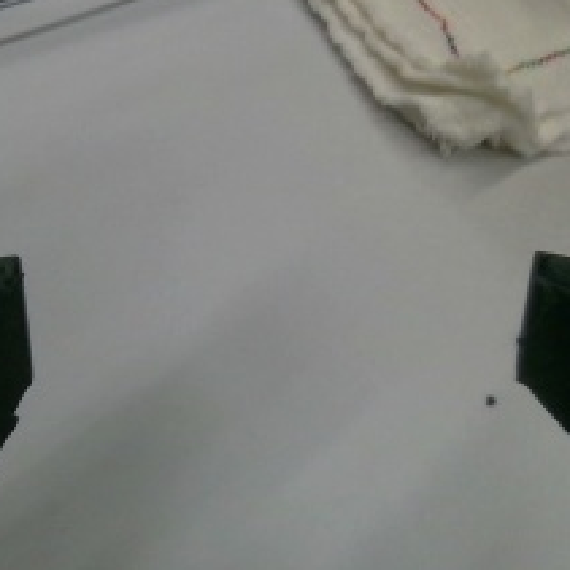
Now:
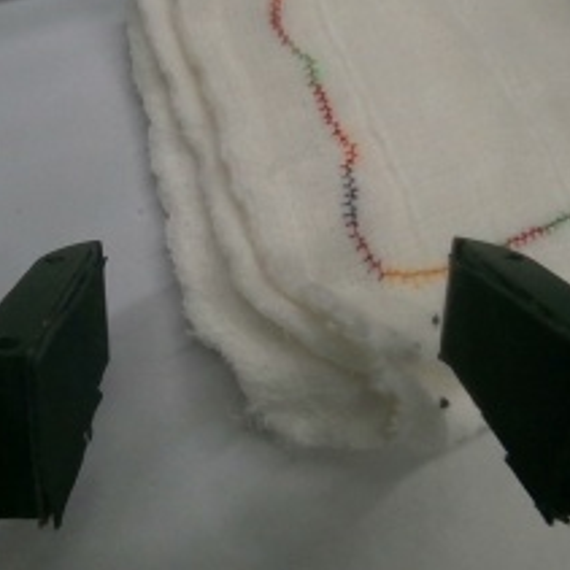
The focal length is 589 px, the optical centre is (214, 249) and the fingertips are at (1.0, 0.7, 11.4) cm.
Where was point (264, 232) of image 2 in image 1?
[412, 54]
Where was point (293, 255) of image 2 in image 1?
[430, 60]
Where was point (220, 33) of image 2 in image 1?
out of view
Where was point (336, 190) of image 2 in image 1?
[442, 37]
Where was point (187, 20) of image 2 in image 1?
out of view
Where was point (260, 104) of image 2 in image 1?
[388, 2]
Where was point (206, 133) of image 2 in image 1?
[363, 20]
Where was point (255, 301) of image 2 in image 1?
[416, 79]
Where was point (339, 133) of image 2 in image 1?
[434, 14]
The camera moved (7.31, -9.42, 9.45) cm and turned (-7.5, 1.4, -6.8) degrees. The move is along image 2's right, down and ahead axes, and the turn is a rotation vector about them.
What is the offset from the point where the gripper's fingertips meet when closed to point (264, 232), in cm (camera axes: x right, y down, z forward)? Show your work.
Match in image 1: (412, 54)
Lens distortion: small
Corrected for the turn = (412, 54) rotated by (7.5, -1.4, 6.8) degrees = (433, -8)
Parallax in y = -8 - 232 = -240 px
Pixels from centre = -8 - 249 = -257 px
Depth = (focal length · move down - pixels from centre · move ahead) / parallax = (589 · (-9.42) - (-257) · 9.45) / (-240) = (-5548.38 - (-2428.65)) / (-240) = -3119.73 / (-240) = 13.0 cm
Right of the camera = (x - centre x) · depth / focal length = (264 - 214) · 13.0 / 589 = 1.1 cm
Down from the camera = (y - centre y) · depth / focal length = (232 - 249) · 13.0 / 589 = -0.4 cm
Offset = (right, down, depth) - fingertips = (1.1, -0.4, 13.0) - (1.0, 0.7, 11.4) = (0.1, -1.1, 1.6) cm
Between the fingers? no
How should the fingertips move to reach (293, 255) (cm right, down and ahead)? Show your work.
Match in image 1: (430, 60)
Lens distortion: small
Corrected for the turn = (430, 60) rotated by (7.5, -1.4, 6.8) degrees = (450, 1)
Parallax in y = 1 - 255 = -254 px
Pixels from centre = 1 - 249 = -248 px
Depth = (focal length · move down - pixels from centre · move ahead) / parallax = (589 · (-9.42) - (-248) · 9.45) / (-254) = (-5548.38 - (-2343.6)) / (-254) = -3204.78 / (-254) = 12.6 cm
Right of the camera = (x - centre x) · depth / focal length = (293 - 214) · 12.6 / 589 = 1.7 cm
Down from the camera = (y - centre y) · depth / focal length = (255 - 249) · 12.6 / 589 = 0.1 cm
Offset = (right, down, depth) - fingertips = (1.7, 0.1, 12.6) - (1.0, 0.7, 11.4) = (0.7, -0.6, 1.2) cm
Between the fingers? maybe
